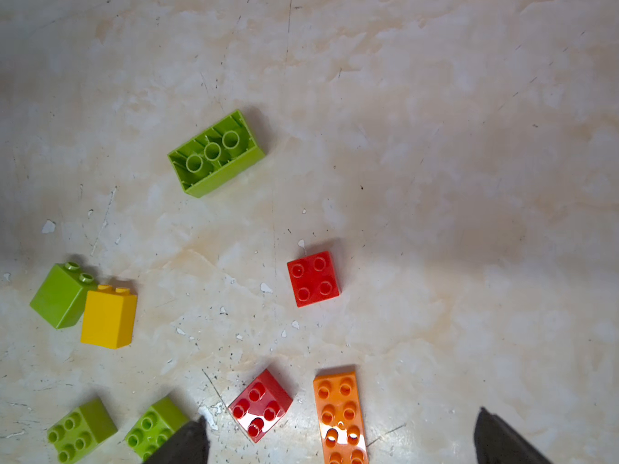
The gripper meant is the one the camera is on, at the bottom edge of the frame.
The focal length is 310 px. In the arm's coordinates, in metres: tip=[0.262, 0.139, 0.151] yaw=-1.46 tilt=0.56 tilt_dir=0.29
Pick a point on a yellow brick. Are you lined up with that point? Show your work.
Yellow brick: at (111, 305)
Going straight down, the gripper lands at: (363, 348)
Offset right in the image ~ -0.196 m
Offset up in the image ~ 0.029 m
Image right, in the arm's axes = (cos(yaw), sin(yaw)) = (cos(-1.46), sin(-1.46)) = (0.111, -0.994)
Image up, in the arm's axes = (-sin(yaw), cos(yaw)) = (0.994, 0.111)
Move = offset right * image right + offset up * image up = -0.196 * (0.111, -0.994) + 0.029 * (0.994, 0.111) = (0.007, 0.198) m
Goal = tip + move = (0.262, 0.139) + (0.007, 0.198) = (0.269, 0.337) m
Distance to move = sqrt(0.007**2 + 0.198**2) = 0.198 m
Lined up (within 0.02 m)? 0.198 >= 0.02, so no
